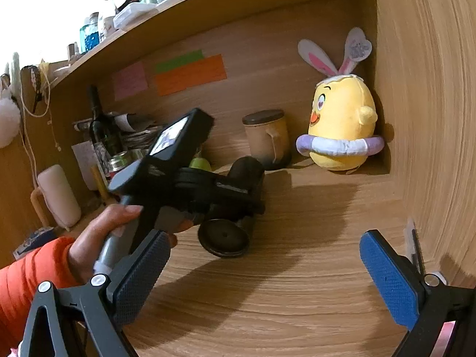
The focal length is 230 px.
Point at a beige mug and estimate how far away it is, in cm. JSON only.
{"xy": [265, 128], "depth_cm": 44.5}
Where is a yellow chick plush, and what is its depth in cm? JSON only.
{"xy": [340, 139], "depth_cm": 33.6}
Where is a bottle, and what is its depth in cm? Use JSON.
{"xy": [104, 133], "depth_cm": 42.9}
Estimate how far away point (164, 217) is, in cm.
19.8
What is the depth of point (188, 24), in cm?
37.0
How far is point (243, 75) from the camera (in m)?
0.50
